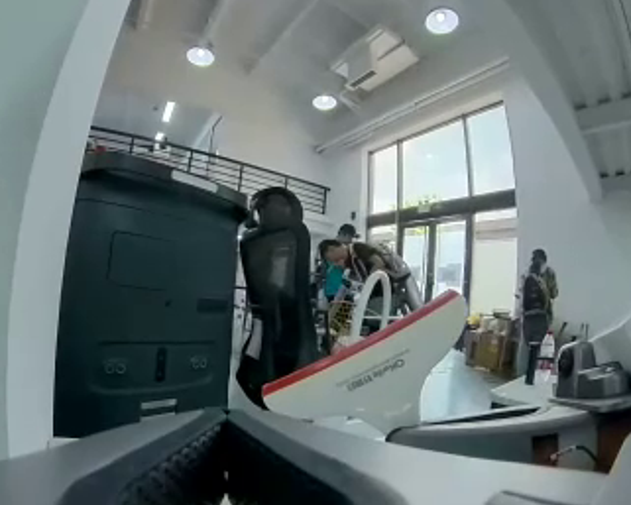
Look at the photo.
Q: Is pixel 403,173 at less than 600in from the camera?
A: yes
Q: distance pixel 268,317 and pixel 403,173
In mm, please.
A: Around 5973mm, point to point.
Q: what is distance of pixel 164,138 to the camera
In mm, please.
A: Its depth is about 5101mm.
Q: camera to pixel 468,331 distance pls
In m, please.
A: I'd estimate 4.318m.
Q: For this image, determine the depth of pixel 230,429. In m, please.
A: Looks like 0.091m.
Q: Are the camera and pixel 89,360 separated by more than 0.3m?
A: yes
